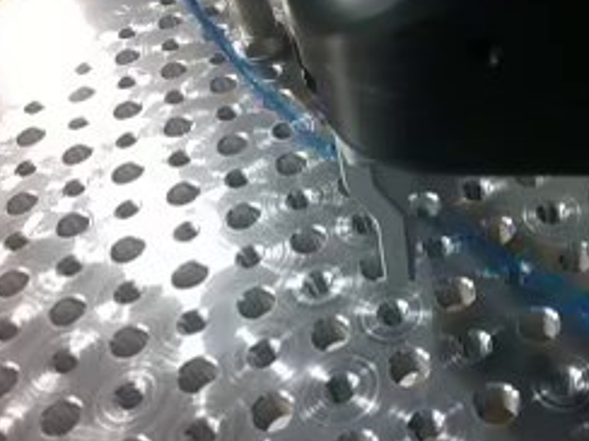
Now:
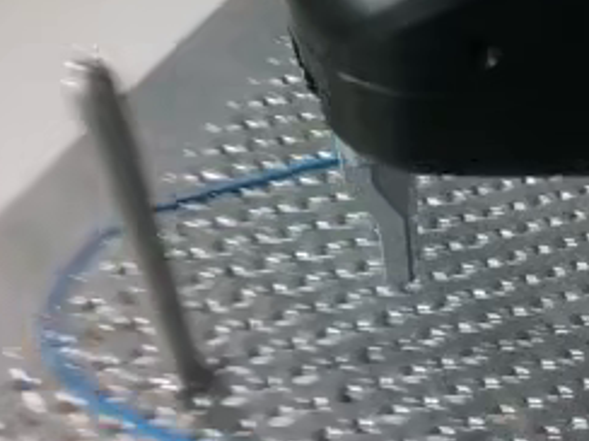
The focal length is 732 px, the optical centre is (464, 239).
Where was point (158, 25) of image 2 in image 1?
out of view
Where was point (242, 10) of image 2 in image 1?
out of view
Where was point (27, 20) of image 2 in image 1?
out of view
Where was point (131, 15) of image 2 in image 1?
out of view
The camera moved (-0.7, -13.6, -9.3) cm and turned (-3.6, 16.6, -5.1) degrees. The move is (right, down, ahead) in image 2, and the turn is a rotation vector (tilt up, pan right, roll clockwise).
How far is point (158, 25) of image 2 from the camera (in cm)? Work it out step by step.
Same point in image 1: out of view, so can't triangulate
Depth by eye ≈ 41.1 cm
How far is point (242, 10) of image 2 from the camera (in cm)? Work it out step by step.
Same point in image 1: out of view, so can't triangulate
Depth by eye ≈ 42.5 cm
